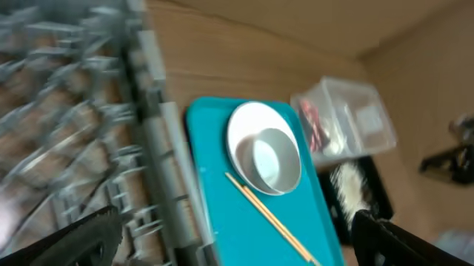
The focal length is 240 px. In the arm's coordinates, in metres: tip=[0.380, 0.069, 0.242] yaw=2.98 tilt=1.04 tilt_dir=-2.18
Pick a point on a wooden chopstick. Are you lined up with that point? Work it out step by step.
Wooden chopstick: pixel (244, 189)
Going straight down, the gripper lands at: (110, 234)
Error right in the picture ≈ 0.202 m
Error up in the picture ≈ 0.079 m
Picture right, in the arm's axes = (cos(yaw), sin(yaw)) = (cos(2.98), sin(2.98)) = (-0.987, 0.161)
Picture up, in the arm's axes = (-sin(yaw), cos(yaw)) = (-0.161, -0.987)
Move = error right × picture right + error up × picture up = 0.202 × (-0.987, 0.161) + 0.079 × (-0.161, -0.987) = (-0.212, -0.045) m
Target = tip + move = (0.380, 0.069) + (-0.212, -0.045) = (0.168, 0.024) m
Distance to move = √((-0.212)² + (-0.045)²) = 0.217 m
Lined up (within 0.02 m)? 0.217 ≥ 0.02, so no
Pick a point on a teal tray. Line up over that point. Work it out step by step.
Teal tray: pixel (250, 243)
Going straight down, the gripper lands at: (110, 234)
Error right in the picture ≈ 0.217 m
Error up in the picture ≈ -0.007 m
Picture right, in the arm's axes = (cos(yaw), sin(yaw)) = (cos(2.98), sin(2.98)) = (-0.987, 0.161)
Picture up, in the arm's axes = (-sin(yaw), cos(yaw)) = (-0.161, -0.987)
Move = error right × picture right + error up × picture up = 0.217 × (-0.987, 0.161) + (-0.007) × (-0.161, -0.987) = (-0.213, 0.042) m
Target = tip + move = (0.380, 0.069) + (-0.213, 0.042) = (0.167, 0.111) m
Distance to move = √((-0.213)² + 0.042²) = 0.217 m
Already lined up (within 0.02 m)? 0.217 ≥ 0.02, so no
